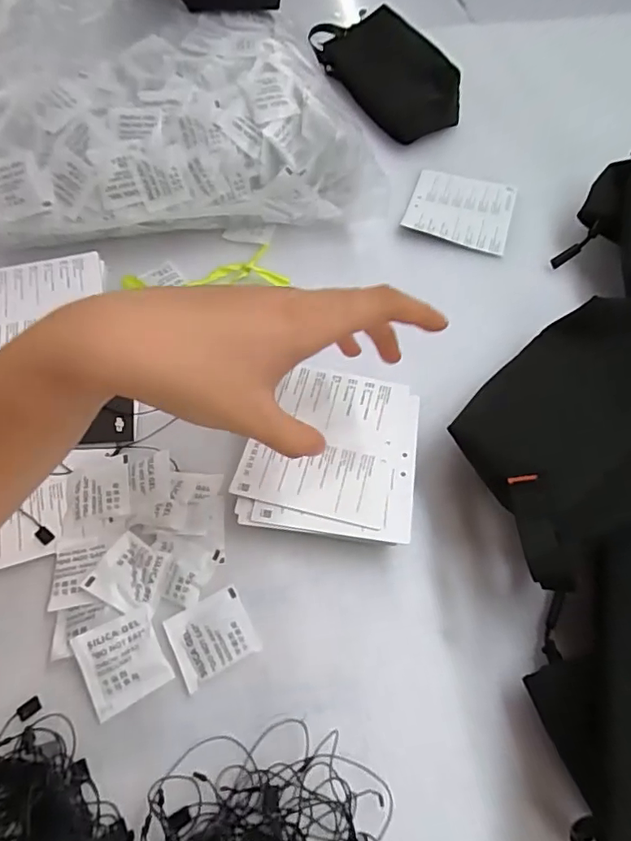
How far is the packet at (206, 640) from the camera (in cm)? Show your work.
Opposite edges: (175, 659), (249, 618)
Actual size ≈ 4.6 cm
Size in pixels = sqrt((249 - 175)^2 + (659 - 618)^2) = 85 px
Focal length ≈ 530 px
Depth = focal length * actual size / size in pixels = 530 * 4.6 / 85 = 28.7 cm
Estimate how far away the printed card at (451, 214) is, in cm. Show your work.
Opposite edges: (410, 198), (510, 223)
Actual size ≈ 9.4 cm
Size in pixels = sqrt((510 - 410)^2 + (223 - 198)^2) = 103 px
Depth = focal length * actual size / size in pixels = 530 * 9.4 / 103 = 48.4 cm
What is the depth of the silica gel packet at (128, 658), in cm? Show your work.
Opposite edges: (107, 622), (138, 701)
Actual size ≈ 4.4 cm
Size in pixels = sqrt((138 - 107)^2 + (701 - 622)^2) = 85 px
Depth = focal length * actual size / size in pixels = 530 * 4.4 / 85 = 27.4 cm
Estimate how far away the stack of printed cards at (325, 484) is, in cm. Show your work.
Opposite edges: (229, 487), (414, 487)
Actual size ≈ 11.7 cm
Size in pixels = 414 - 229 = 185 px
Depth = focal length * actual size / size in pixels = 530 * 11.7 / 185 = 33.5 cm
